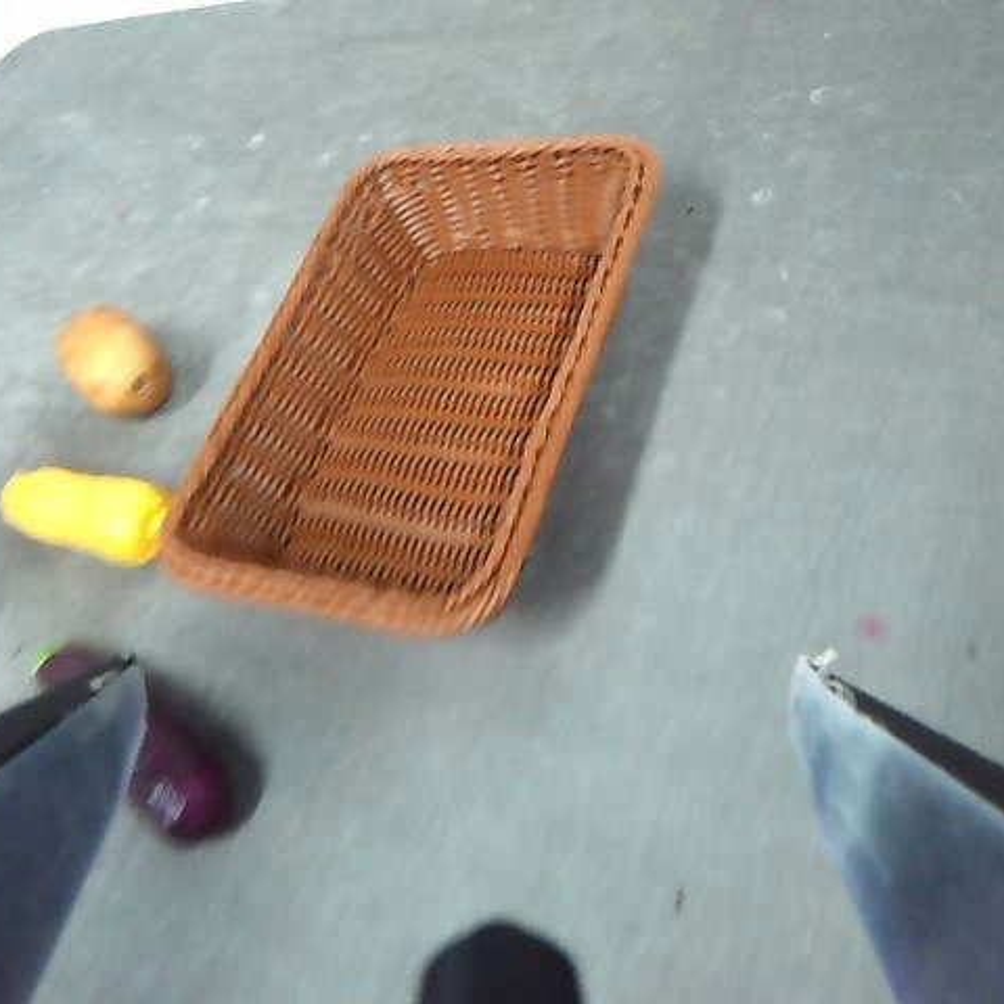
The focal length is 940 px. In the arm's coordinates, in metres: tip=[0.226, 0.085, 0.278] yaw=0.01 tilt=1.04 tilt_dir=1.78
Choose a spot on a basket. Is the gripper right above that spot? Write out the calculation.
Basket: at (369, 480)
Going straight down, the gripper lands at: (714, 992)
Gap right in the image ≈ -0.148 m
Gap up in the image ≈ 0.249 m
Image right, in the arm's axes = (cos(yaw), sin(yaw)) = (cos(0.01), sin(0.01)) = (1.000, 0.010)
Image up, in the arm's axes = (-sin(yaw), cos(yaw)) = (-0.010, 1.000)
Move = gap right · image right + gap up · image up = -0.148 · (1.000, 0.010) + 0.249 · (-0.010, 1.000) = (-0.150, 0.248) m
New position = tip + move = (0.226, 0.085) + (-0.150, 0.248) = (0.076, 0.333) m
Distance to move = √((-0.150)² + 0.248²) = 0.290 m
Lined up (within 0.02 m)? 0.290 ≥ 0.02, so no
